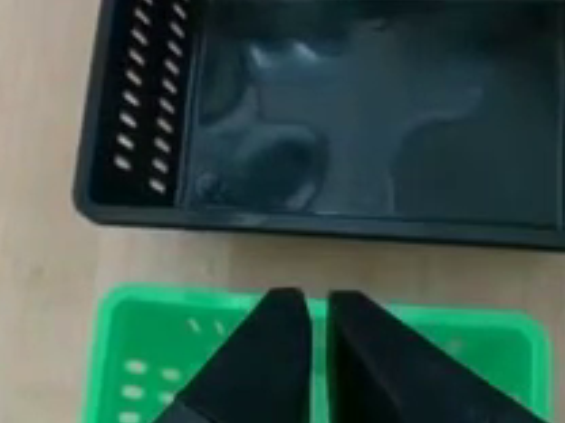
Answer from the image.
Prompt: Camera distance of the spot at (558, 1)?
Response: I'd say 0.288 m.

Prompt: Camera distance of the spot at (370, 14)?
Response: I'd say 0.297 m.

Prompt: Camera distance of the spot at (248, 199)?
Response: I'd say 0.286 m.

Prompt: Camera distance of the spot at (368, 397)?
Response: I'd say 0.085 m.

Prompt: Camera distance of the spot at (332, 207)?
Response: I'd say 0.283 m.

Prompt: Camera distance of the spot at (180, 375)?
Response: I'd say 0.241 m.

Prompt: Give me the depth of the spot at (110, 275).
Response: Roughly 0.292 m from the viewpoint.

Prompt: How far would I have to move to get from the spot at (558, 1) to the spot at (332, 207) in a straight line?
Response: Best guess: 0.099 m.

